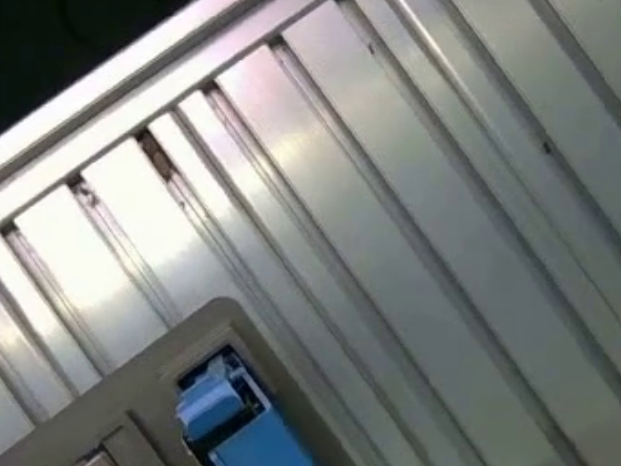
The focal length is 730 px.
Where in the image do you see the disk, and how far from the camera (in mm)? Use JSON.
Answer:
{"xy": [256, 457], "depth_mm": 188}

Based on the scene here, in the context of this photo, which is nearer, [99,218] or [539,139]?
[99,218]

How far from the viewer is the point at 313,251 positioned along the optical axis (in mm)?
359

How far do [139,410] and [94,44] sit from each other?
0.98 m

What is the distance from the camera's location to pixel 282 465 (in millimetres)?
189

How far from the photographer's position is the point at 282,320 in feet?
1.16

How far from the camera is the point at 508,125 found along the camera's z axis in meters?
0.38

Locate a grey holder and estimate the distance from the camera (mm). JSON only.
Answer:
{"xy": [136, 390], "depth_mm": 330}

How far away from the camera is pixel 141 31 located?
1198 mm

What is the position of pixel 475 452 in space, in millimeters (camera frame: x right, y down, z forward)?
(81, 108, 362)

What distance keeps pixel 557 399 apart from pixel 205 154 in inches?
8.31

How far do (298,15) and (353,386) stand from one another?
0.18 metres

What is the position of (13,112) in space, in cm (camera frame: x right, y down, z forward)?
(-48.4, -19.8, 115.1)

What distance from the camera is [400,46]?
376 mm

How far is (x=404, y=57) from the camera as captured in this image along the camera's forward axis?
1.233 ft

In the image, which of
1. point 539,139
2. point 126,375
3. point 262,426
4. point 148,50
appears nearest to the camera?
point 262,426

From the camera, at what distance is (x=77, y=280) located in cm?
34.1

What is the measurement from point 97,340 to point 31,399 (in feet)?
0.14

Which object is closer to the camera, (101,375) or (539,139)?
(101,375)
